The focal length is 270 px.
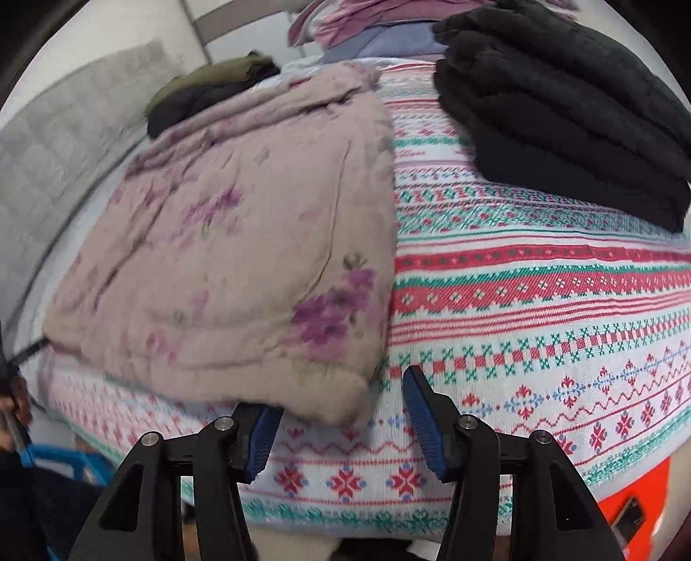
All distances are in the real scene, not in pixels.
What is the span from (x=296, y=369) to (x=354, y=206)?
0.381 feet

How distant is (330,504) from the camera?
4.39 inches

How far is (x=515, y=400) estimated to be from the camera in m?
0.120

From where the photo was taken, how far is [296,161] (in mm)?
232

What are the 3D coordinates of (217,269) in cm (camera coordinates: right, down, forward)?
(-9.5, -2.3, 17.6)

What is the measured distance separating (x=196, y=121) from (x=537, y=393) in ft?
2.004

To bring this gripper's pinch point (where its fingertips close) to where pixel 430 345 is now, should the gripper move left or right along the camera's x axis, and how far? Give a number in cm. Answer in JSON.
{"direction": "right", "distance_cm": 4.7}

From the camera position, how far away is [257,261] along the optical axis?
0.545 ft

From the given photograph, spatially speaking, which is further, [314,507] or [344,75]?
[344,75]

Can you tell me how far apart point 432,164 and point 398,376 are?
0.710ft

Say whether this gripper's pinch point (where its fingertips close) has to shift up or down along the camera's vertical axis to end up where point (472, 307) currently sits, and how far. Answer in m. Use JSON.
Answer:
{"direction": "up", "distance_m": 0.033}

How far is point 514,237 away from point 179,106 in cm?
119.7

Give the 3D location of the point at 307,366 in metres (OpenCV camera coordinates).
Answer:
(-0.018, 0.028, 0.113)

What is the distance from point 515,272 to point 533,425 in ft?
0.341

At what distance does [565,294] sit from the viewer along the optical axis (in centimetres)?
14.2

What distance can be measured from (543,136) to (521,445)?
0.735 ft

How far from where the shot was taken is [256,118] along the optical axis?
1.062ft

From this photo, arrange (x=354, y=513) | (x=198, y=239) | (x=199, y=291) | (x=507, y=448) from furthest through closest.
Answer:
(x=198, y=239), (x=199, y=291), (x=354, y=513), (x=507, y=448)

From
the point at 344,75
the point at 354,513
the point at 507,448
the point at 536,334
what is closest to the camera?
the point at 507,448

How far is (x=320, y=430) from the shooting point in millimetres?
137

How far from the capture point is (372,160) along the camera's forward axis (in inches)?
8.53

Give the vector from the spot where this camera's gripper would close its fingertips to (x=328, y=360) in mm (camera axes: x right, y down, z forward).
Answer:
(-10, -11, -16)

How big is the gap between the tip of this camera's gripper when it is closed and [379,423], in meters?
0.034

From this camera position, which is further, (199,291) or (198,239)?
(198,239)

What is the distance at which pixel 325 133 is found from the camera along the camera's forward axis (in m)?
0.258

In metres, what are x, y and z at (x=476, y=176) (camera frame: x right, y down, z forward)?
(0.125, -0.122, 0.218)

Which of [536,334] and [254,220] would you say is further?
[254,220]
